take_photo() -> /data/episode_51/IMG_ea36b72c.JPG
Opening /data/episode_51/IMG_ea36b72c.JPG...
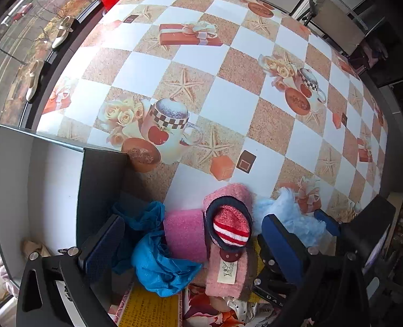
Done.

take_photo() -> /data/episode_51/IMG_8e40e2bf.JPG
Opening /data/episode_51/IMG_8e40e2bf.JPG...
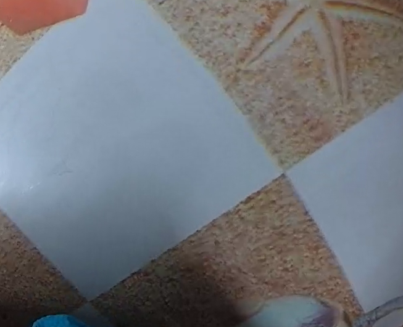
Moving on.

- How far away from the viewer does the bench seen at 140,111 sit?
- By my estimate, the bench seen at 140,111 is 2.9 inches from the camera.
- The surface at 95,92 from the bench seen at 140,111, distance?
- The segment joining the surface at 95,92 and the bench seen at 140,111 has a length of 0.4 inches.
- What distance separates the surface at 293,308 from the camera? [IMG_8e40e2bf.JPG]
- The surface at 293,308 appears at a camera distance of 3.3 inches.
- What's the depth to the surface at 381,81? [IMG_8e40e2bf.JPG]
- Seen from the camera, the surface at 381,81 lies at a depth of 2.8 inches.
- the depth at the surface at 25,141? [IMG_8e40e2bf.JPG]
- The distance between the lens and the surface at 25,141 is 3.0 inches.
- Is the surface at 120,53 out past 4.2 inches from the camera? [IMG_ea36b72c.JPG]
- Yes
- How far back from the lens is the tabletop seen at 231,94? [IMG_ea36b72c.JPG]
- The depth of the tabletop seen at 231,94 is 7.9 inches.
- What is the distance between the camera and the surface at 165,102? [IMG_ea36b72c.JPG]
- Looking through the camera, the surface at 165,102 is about 7.6 inches away.
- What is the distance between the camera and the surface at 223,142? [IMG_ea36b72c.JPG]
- The depth at the surface at 223,142 is 7.9 inches.
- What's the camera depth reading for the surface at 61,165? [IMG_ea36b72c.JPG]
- The distance between the camera and the surface at 61,165 comes out to 6.9 inches.
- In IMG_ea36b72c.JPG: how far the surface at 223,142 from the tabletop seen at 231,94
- The surface at 223,142 and the tabletop seen at 231,94 sit about 2.6 inches from each other.
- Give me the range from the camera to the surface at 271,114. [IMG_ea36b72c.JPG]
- From the lens, the surface at 271,114 is about 8.1 inches away.
